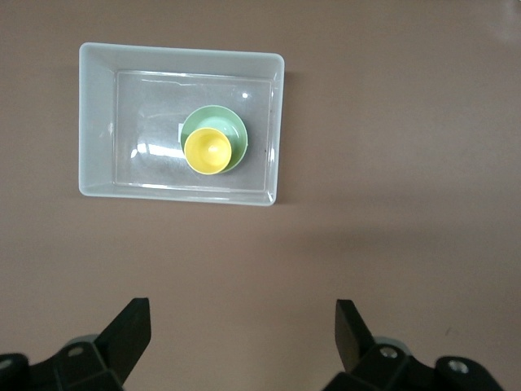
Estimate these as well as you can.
Q1. I'm about to grab the yellow cup. How wide is it? Roughly is fine.
A1. Approximately 3in.

Q2. i need the depth for the mint-green bowl
Roughly is fine.
A2. Approximately 23in.

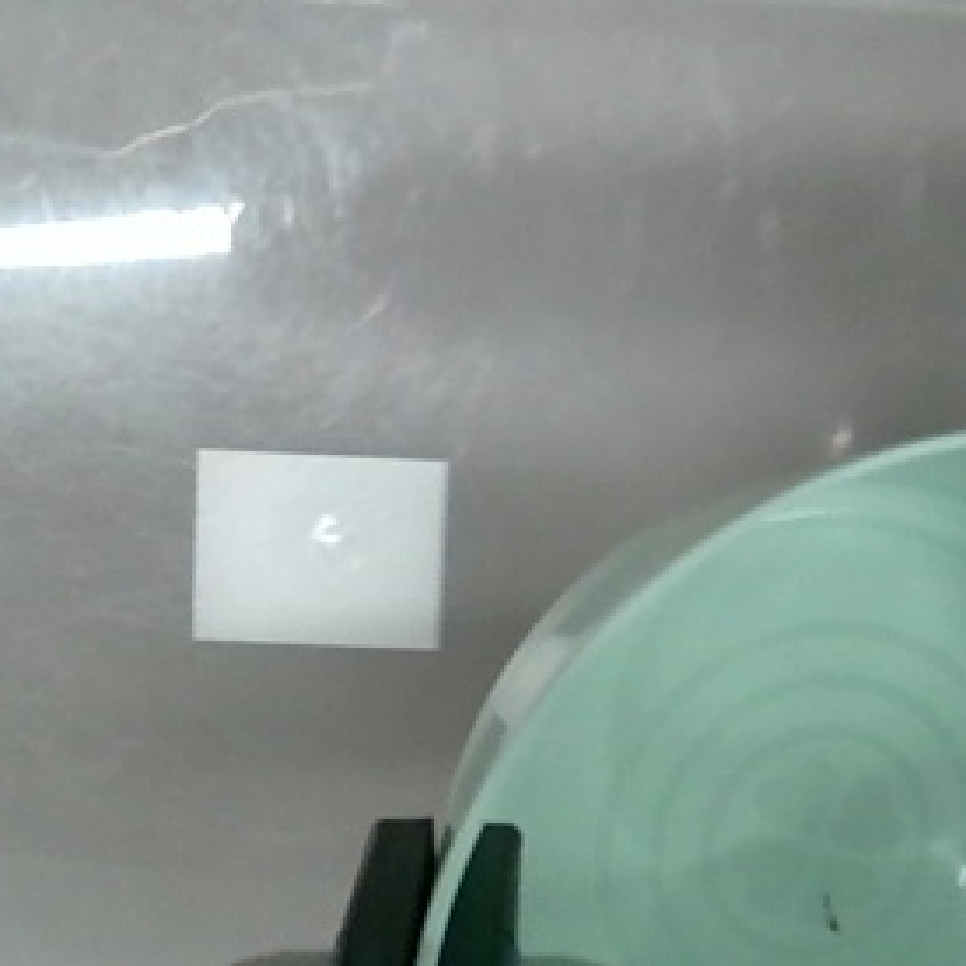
Q3. i need the depth for the small white label at (316, 547)
Roughly is fine.
A3. Approximately 10in.

